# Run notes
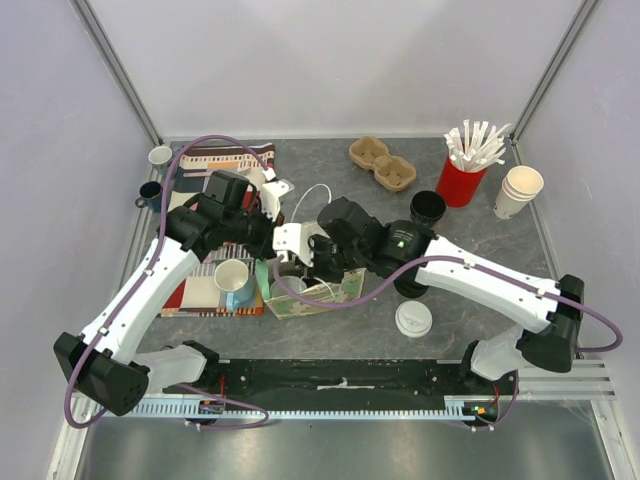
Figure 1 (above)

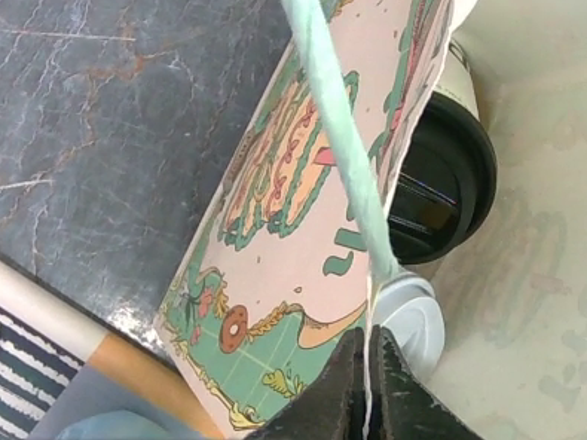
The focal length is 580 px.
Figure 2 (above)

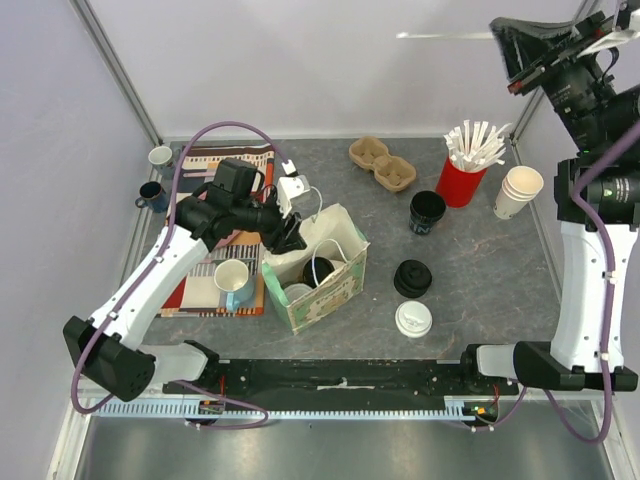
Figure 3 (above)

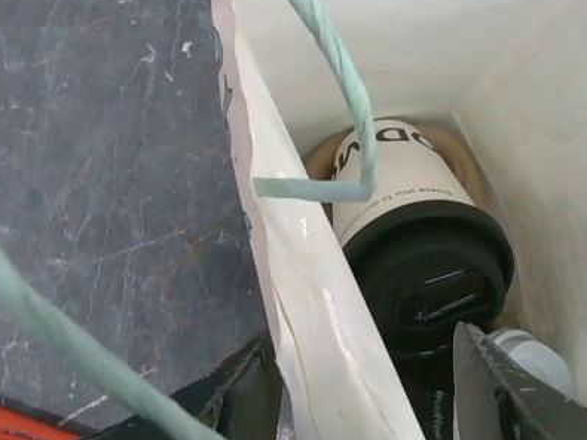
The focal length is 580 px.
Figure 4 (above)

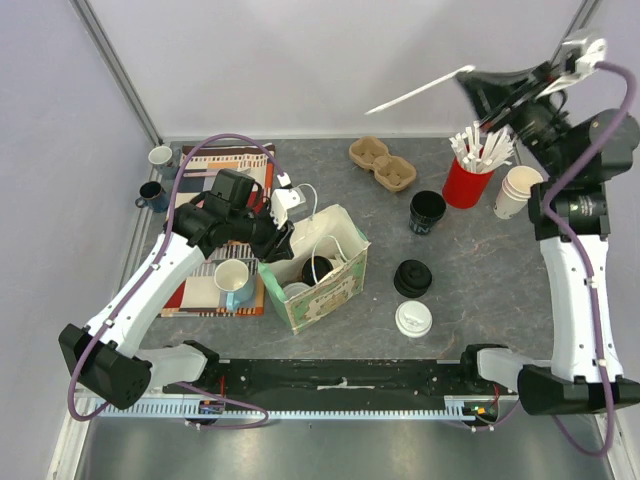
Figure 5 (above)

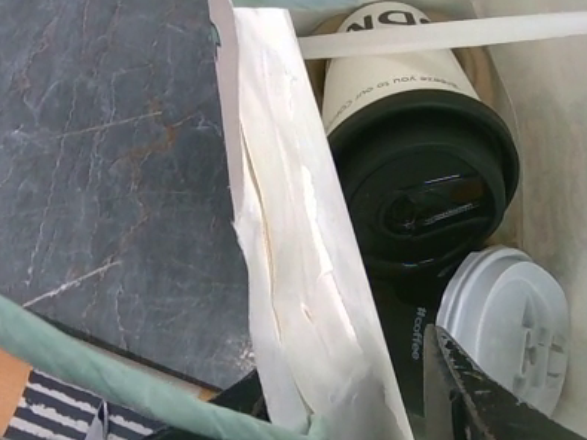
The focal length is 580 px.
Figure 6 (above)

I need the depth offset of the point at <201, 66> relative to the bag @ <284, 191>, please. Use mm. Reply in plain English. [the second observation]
Looks like 126 millimetres.
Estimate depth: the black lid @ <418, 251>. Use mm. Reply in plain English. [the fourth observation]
Roughly 240 millimetres from the viewpoint.
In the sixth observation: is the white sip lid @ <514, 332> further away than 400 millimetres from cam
No.
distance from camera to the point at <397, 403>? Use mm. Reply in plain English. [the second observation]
Looks like 91 millimetres.
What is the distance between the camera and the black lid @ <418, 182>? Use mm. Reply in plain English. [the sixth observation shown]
About 222 millimetres.
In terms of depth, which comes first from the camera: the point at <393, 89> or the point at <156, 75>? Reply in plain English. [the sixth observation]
That's the point at <393, 89>.
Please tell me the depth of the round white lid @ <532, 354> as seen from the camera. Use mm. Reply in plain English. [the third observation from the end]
The depth is 249 millimetres.
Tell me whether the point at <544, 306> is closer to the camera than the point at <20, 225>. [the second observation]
Yes.
